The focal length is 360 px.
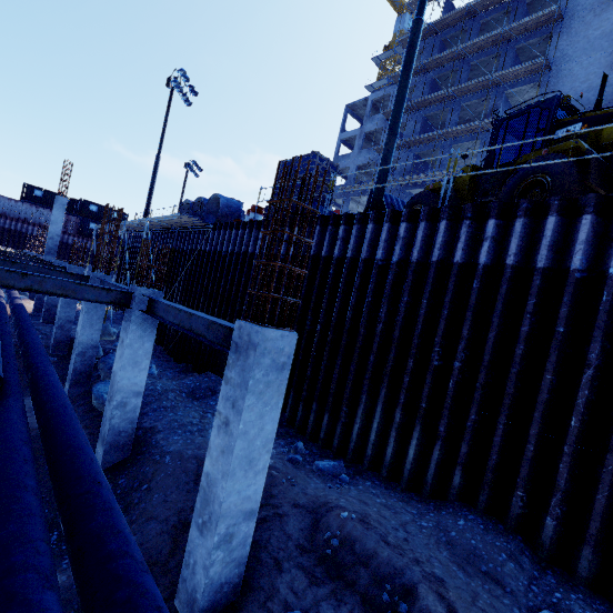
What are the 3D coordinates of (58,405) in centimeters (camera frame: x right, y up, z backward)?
(-528, -213, -747)

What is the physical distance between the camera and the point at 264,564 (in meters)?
5.13

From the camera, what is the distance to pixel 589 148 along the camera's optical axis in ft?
26.4

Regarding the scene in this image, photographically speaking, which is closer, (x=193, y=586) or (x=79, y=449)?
(x=193, y=586)

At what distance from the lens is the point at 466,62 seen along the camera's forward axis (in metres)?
35.5

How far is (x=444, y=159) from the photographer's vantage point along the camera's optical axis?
35.3 metres

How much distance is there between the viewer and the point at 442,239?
768 centimetres

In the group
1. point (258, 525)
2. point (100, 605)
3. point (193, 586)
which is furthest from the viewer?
point (258, 525)

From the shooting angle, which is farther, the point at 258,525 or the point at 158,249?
the point at 158,249

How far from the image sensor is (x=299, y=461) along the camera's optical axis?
7925 millimetres

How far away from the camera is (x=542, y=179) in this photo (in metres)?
8.42

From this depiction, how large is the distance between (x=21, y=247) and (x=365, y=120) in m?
43.2

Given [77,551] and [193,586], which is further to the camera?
[193,586]

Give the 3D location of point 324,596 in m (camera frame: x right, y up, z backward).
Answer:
(0.25, -3.97, -4.67)

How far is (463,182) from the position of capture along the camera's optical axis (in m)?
11.7

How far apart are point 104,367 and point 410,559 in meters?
10.7

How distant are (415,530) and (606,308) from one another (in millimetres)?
4613

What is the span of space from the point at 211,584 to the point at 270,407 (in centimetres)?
235

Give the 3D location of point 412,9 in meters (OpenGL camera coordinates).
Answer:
(11.34, 31.63, -39.45)

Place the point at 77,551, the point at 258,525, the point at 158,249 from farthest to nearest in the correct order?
1. the point at 158,249
2. the point at 258,525
3. the point at 77,551

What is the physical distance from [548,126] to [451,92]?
30.4 meters

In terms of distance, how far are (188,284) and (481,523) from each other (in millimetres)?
14813

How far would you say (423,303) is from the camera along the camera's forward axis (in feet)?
25.3
